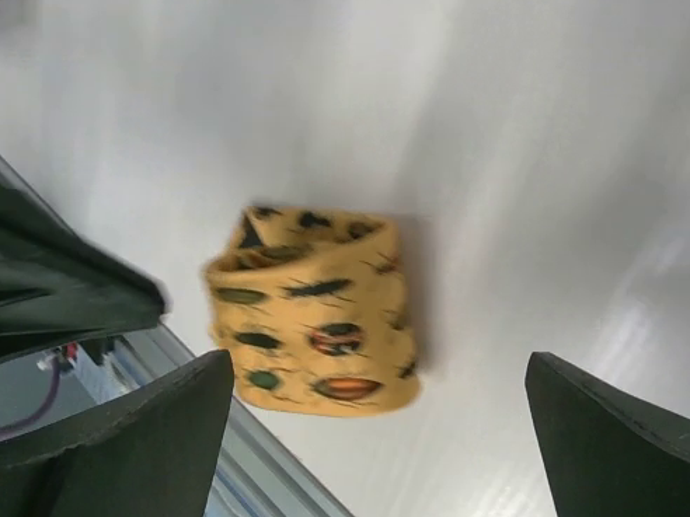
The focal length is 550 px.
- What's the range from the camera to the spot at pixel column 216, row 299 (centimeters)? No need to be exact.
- Approximately 24 cm
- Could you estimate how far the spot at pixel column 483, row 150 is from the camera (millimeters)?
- Approximately 225 mm
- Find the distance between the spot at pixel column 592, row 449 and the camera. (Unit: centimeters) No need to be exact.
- Approximately 10 cm
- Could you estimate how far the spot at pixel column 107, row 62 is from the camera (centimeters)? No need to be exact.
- Approximately 41 cm
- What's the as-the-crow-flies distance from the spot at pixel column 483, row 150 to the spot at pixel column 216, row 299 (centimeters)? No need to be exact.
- Approximately 13 cm
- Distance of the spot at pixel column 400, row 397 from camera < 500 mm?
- Yes
